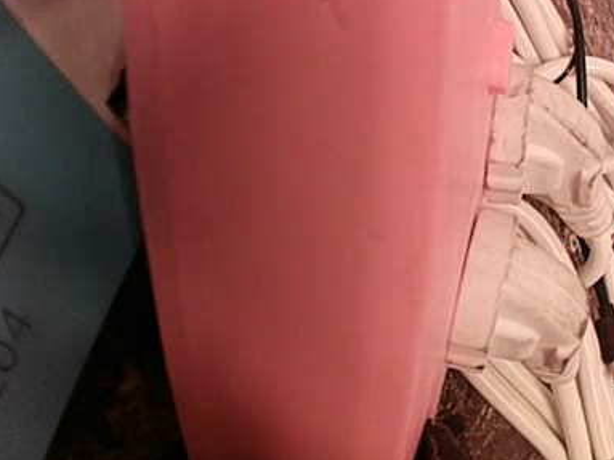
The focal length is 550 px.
Input: the depth at point (305, 363)?
Output: 6.2 cm
Input: Measure the straight-line distance from point (228, 330) to point (140, 371).
Output: 5.8 cm
Input: Estimate the camera's range to point (124, 375).
Output: 10.8 cm
Input: How far is point (305, 363) to point (271, 372)?
Output: 0.4 cm
Input: Does point (228, 330) or point (597, 356) sit farther from the camera?
Output: point (597, 356)
Input: Give the 3D distance separating point (124, 375) and point (93, 415).
Output: 1.1 cm
Input: Point (93, 415) is how far from the camera?
Output: 10.3 cm
